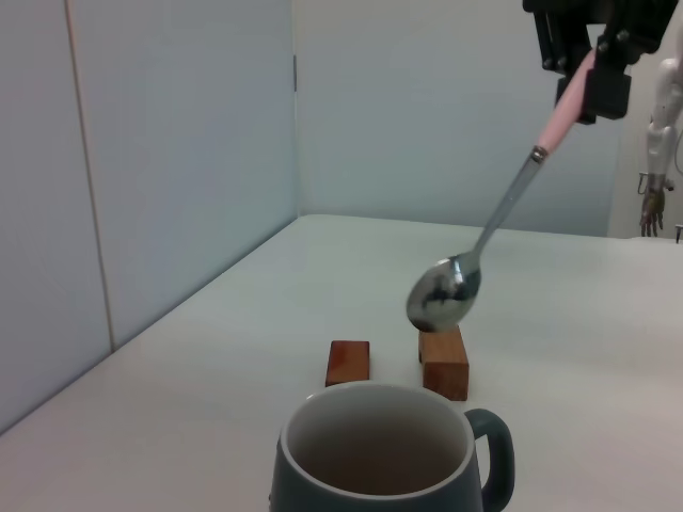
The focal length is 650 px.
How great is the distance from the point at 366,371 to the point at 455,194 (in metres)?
0.404

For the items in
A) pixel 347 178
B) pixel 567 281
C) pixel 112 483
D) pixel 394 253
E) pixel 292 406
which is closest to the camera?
pixel 112 483

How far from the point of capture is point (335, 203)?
2.744 feet

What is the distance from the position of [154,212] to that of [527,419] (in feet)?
1.077

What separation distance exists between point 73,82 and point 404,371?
30.1cm

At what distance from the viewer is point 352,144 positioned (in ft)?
2.635

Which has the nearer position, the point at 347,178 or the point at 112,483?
the point at 112,483

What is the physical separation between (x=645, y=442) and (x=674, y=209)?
2154 mm

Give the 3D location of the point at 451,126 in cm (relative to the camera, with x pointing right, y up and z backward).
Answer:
(13.8, 15.6, -76.7)

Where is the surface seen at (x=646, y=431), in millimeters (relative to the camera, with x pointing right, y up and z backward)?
(191, -106, -402)

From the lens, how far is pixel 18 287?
0.409 m

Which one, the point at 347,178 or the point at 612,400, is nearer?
the point at 612,400

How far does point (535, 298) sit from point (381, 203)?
0.282 metres

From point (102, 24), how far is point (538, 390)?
391 millimetres

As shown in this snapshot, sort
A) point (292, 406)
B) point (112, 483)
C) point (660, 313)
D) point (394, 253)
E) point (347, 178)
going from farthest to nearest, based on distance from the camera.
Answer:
point (347, 178) > point (394, 253) > point (660, 313) > point (292, 406) > point (112, 483)

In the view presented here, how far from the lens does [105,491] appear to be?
0.361 m

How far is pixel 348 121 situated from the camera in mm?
793

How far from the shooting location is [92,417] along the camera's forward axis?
1.397 feet

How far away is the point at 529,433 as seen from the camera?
1.319ft

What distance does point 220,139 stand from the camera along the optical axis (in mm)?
627

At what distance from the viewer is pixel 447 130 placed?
77.0cm

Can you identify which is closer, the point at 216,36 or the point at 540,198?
the point at 216,36

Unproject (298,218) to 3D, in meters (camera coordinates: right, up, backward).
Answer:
(-0.047, 0.053, -0.849)
